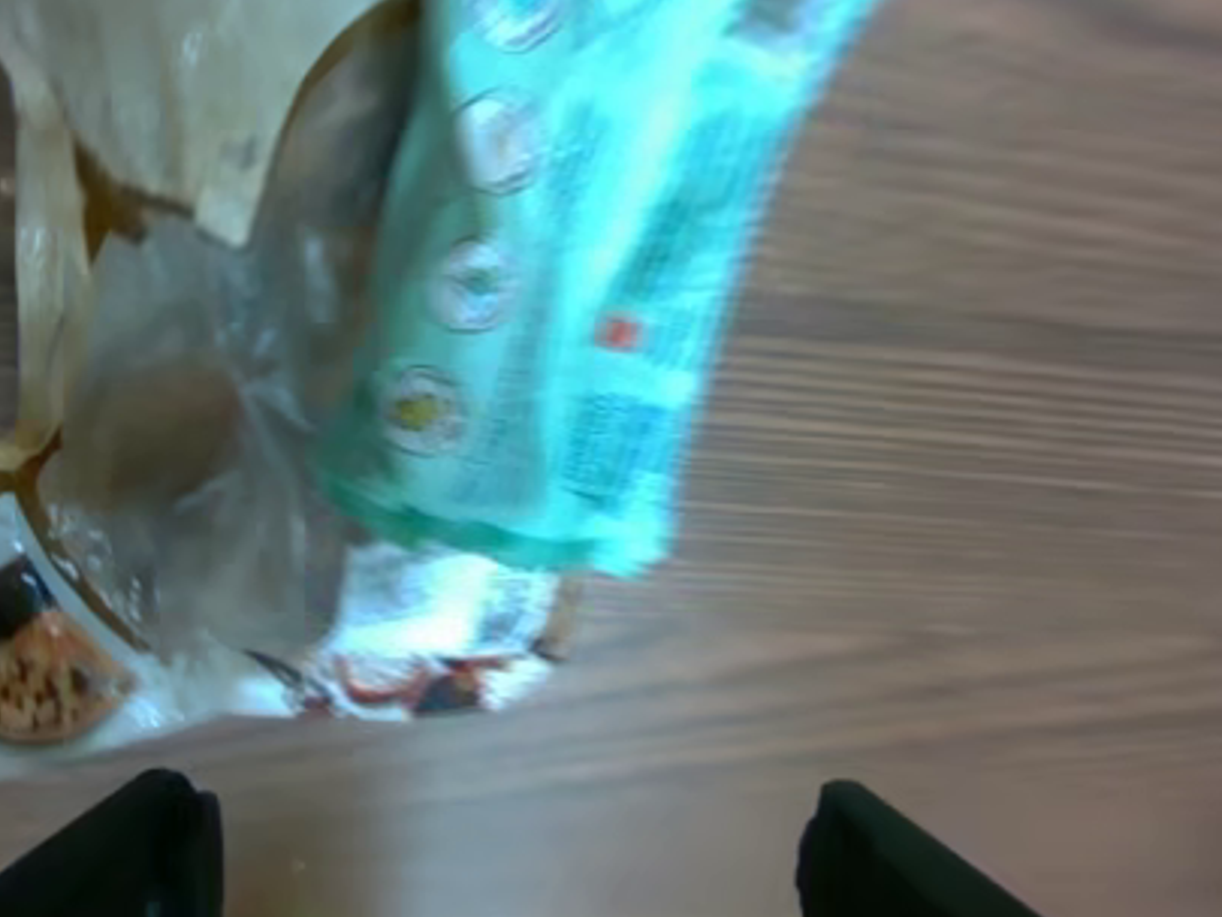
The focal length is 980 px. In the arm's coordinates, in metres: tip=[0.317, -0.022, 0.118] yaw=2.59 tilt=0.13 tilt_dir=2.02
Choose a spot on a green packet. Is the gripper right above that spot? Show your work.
Green packet: pixel (629, 52)
Going straight down, the gripper lands at: (447, 477)
Offset right in the image ≈ 0.027 m
Offset up in the image ≈ 0.060 m
Image right, in the arm's axes = (cos(yaw), sin(yaw)) = (cos(2.59), sin(2.59)) = (-0.852, 0.524)
Image up, in the arm's axes = (-sin(yaw), cos(yaw)) = (-0.524, -0.852)
Move = offset right × image right + offset up × image up = 0.027 × (-0.852, 0.524) + 0.060 × (-0.524, -0.852) = (-0.054, -0.037) m
Goal = tip + move = (0.317, -0.022) + (-0.054, -0.037) = (0.263, -0.059) m
Length of the move = √((-0.054)² + (-0.037)²) = 0.065 m
Lined up (within 0.02 m)? 0.065 ≥ 0.02, so no
